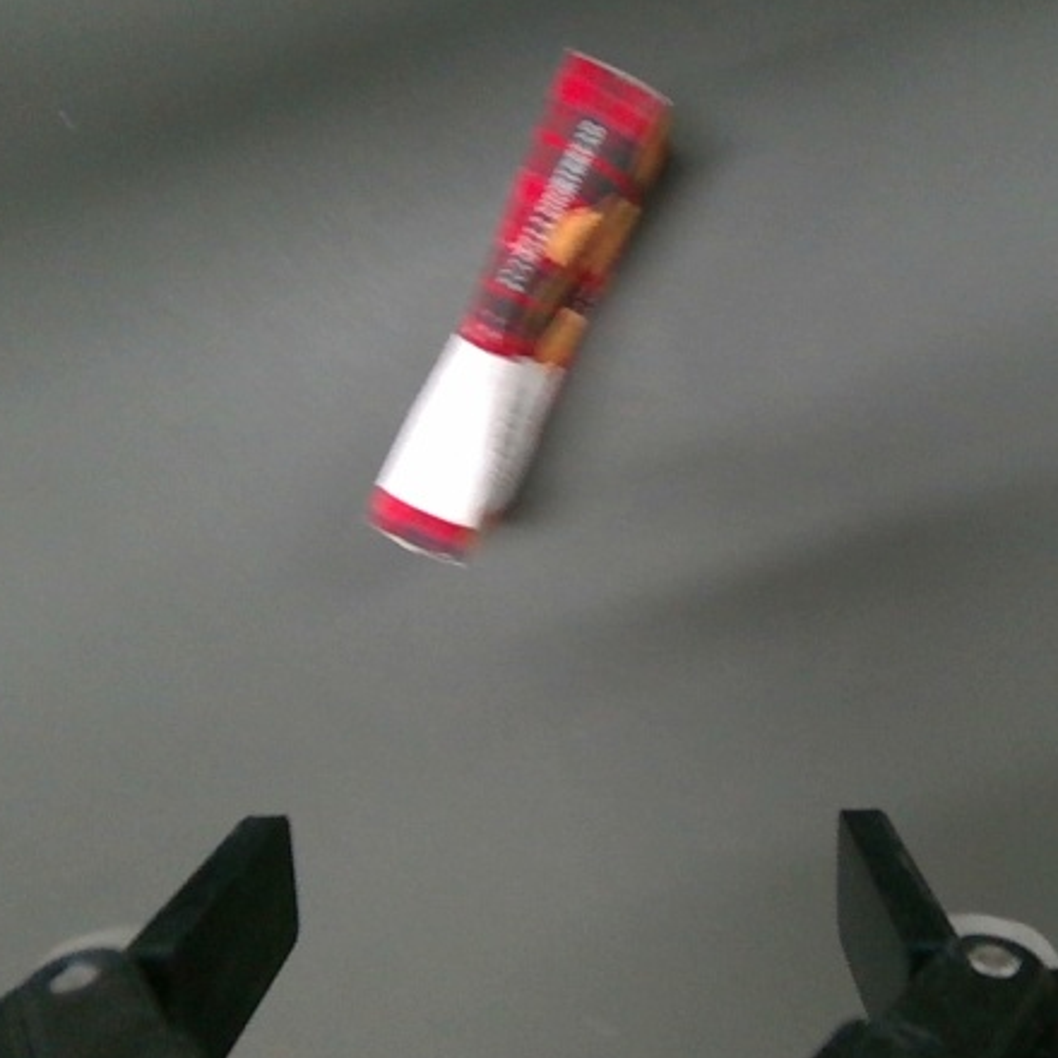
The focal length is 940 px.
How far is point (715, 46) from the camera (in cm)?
45.3
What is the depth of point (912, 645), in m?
0.515
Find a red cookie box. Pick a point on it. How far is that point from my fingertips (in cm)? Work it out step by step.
Where the fingertips would meet: at (558, 821), depth ≈ 16.3 cm
Red cookie box: at (527, 306), depth ≈ 37.7 cm
Ahead = object depth - fingertip depth = 37.7 - 16.3 = 21.4 cm
Right of the fingertips ≈ -2.8 cm
Down from the fingertips ≈ -14.0 cm
Total distance = √(ahead² + right² + down²) = √(21.4² + (-2.8)² + (-14.0)²) = 25.7 cm
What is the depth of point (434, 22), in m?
0.453
